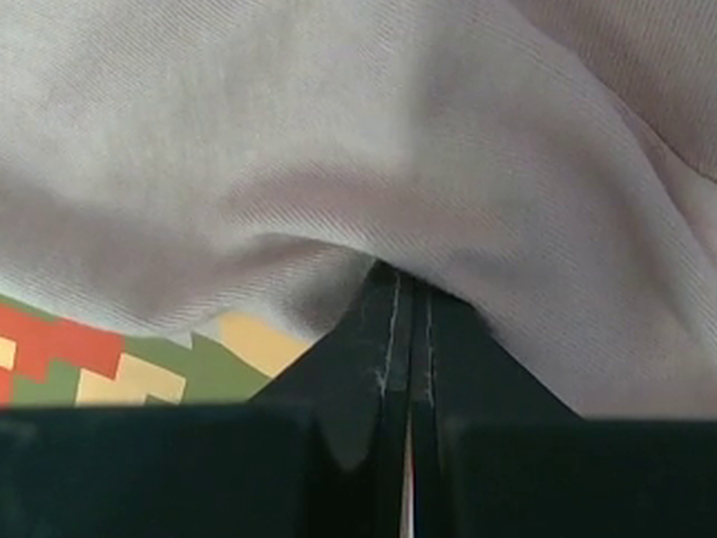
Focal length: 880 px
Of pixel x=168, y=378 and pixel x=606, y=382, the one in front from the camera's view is pixel x=606, y=382.
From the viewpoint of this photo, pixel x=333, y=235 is 13.1 cm away.
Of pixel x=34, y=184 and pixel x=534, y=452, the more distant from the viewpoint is pixel x=34, y=184.
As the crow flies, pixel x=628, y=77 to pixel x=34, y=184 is 9.7 cm.
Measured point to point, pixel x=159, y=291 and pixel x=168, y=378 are 2.2 cm apart.
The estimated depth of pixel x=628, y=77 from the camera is 12.1 cm.
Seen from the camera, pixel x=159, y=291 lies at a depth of 14.5 cm.
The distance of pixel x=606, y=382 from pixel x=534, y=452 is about 10.2 cm.
